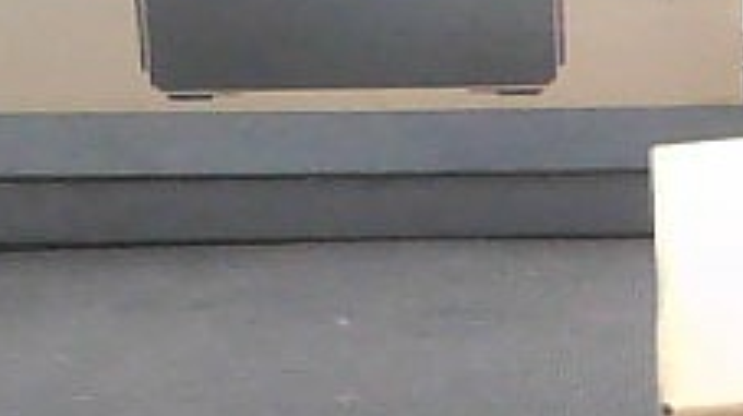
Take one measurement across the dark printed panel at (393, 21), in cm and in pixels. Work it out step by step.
True size: about 24.2 cm
Edge pixels: (142, 25), (558, 20)
Size in the image = sqrt((558 - 142)^2 + (25 - 20)^2) = 416 px
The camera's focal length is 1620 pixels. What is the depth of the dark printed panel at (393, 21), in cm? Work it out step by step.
Distance from the camera = focal length * true size / size in the image = 1620 * 24.2 / 416 = 94.2 cm
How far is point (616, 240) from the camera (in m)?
0.946
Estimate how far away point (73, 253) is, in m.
0.963
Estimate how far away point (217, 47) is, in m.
0.952
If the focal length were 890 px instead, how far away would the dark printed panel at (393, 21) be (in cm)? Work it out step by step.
Distance from the camera = focal length * true size / size in the image = 890 * 24.2 / 416 = 51.8 cm
